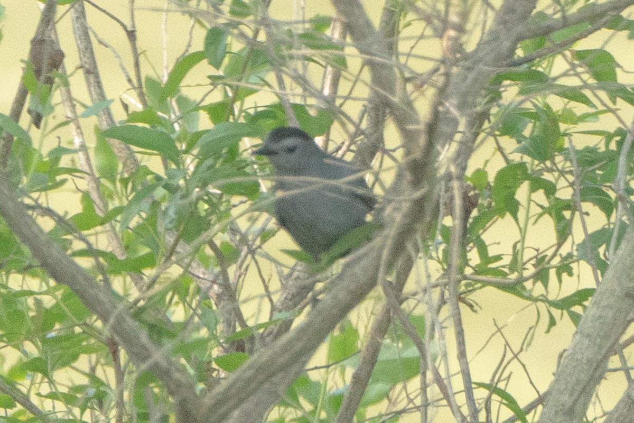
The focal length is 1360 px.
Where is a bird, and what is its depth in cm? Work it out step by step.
Location: (315, 191)
Edges: (274, 129), (343, 235)
Span in the image = √((343 - 274)² + (235 - 129)²) = 126 px
Physical span ≈ 9.4 cm
Distance = focal length × physical span / span in the image = 1360 × 9.4 / 126 = 101.5 cm
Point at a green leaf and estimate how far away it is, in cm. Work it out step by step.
Location: (146, 139)
Edges: (105, 129), (179, 152)
Span in the image = √((179 - 105)² + (152 - 129)²) = 77 px
Physical span ≈ 4.7 cm
Distance = focal length × physical span / span in the image = 1360 × 4.7 / 77 = 83.0 cm
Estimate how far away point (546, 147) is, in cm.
93.3
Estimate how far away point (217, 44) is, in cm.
87.9
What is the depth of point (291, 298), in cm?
97.9
